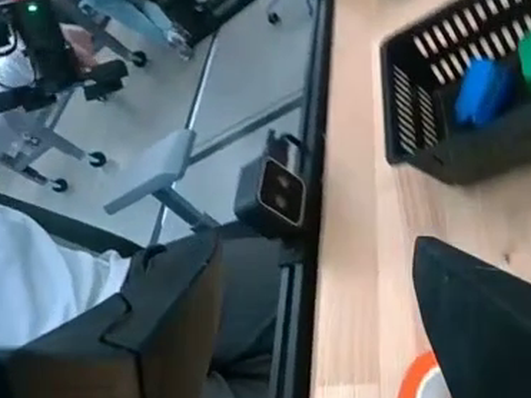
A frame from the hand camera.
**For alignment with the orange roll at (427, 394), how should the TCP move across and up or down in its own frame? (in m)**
right by 0.054 / down by 0.102

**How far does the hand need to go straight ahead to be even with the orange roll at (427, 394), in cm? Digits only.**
5.9

